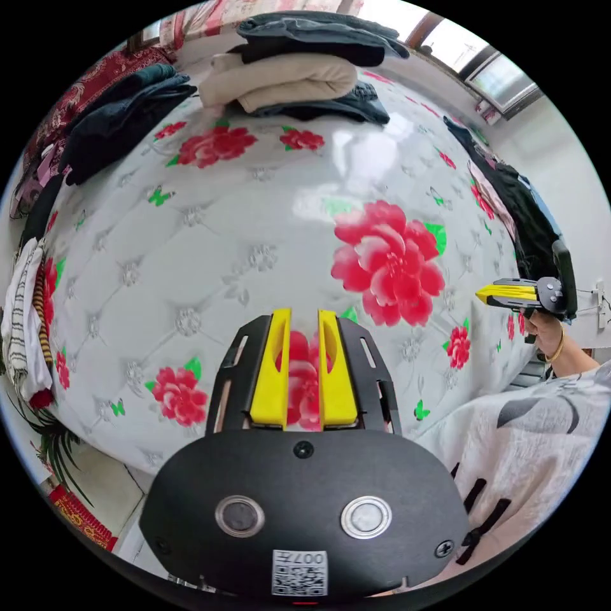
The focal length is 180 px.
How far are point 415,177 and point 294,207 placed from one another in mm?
251

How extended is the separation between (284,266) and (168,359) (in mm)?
159

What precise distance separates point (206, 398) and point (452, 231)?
1.428 ft

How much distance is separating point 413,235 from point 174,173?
35.9cm

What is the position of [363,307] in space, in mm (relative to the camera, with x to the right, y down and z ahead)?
(60, -4, 190)

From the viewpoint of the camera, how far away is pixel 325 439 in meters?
0.048

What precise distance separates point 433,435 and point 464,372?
0.112 meters

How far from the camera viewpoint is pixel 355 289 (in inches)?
7.49

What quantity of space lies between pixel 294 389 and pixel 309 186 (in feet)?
0.784

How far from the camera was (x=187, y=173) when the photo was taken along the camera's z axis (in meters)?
0.171

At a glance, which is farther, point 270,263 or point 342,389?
point 270,263

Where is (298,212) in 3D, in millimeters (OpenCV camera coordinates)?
(-11, -113, 189)

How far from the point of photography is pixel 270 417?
60 mm

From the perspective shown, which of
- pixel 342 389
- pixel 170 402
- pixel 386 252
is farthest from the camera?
pixel 386 252

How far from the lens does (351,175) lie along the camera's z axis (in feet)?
0.691

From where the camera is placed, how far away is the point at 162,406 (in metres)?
0.142

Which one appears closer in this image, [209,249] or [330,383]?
[330,383]

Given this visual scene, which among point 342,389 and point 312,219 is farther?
point 312,219

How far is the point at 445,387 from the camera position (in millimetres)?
205

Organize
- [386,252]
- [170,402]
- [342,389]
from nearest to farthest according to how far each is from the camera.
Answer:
[342,389]
[170,402]
[386,252]

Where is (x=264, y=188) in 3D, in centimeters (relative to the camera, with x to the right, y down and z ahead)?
(-5.4, -14.9, 18.5)

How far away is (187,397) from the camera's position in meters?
0.150

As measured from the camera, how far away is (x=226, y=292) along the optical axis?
0.167m
